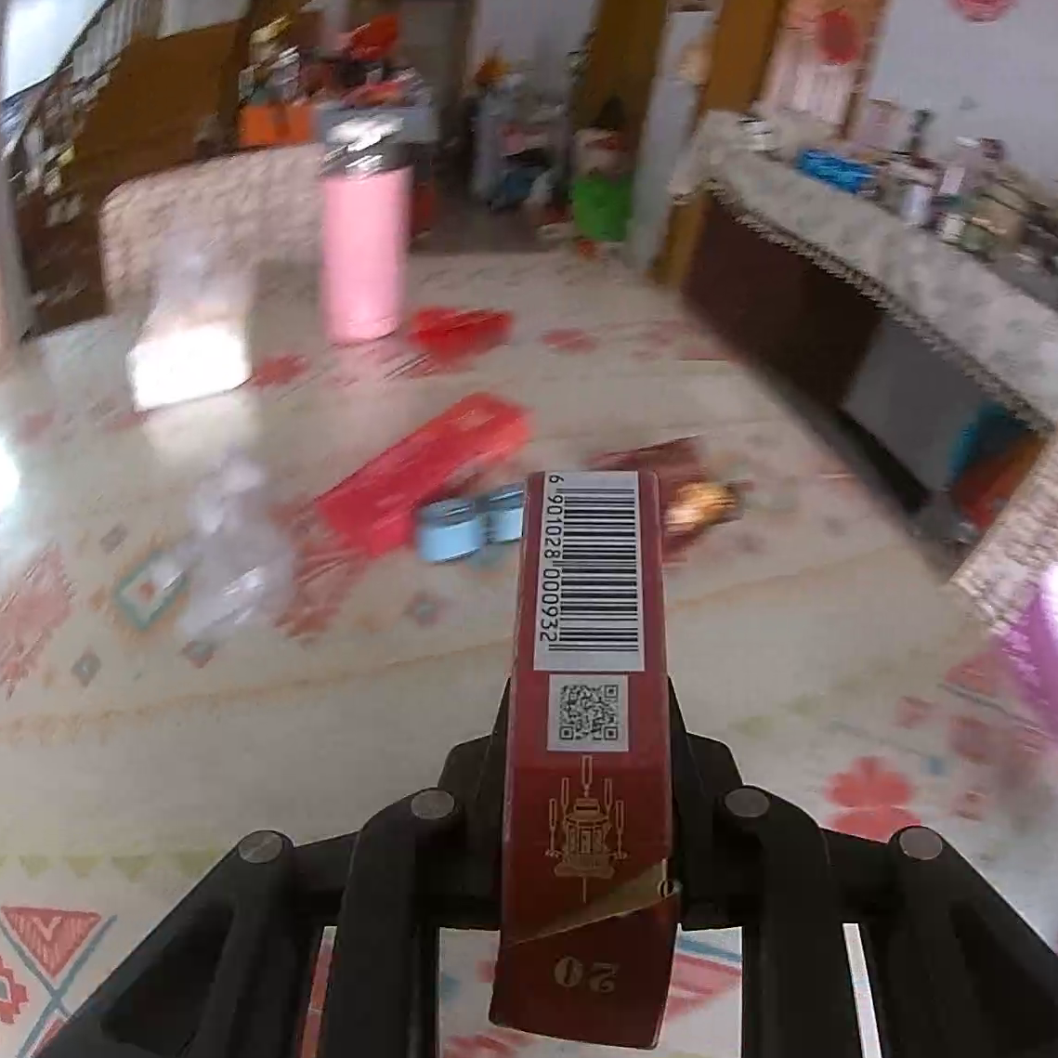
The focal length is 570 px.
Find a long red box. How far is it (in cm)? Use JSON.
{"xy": [585, 855], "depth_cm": 6.6}
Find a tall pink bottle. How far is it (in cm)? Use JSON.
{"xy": [369, 176], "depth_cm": 33.3}
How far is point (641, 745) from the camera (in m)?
0.073
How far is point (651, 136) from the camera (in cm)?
241.5
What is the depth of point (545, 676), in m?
0.078
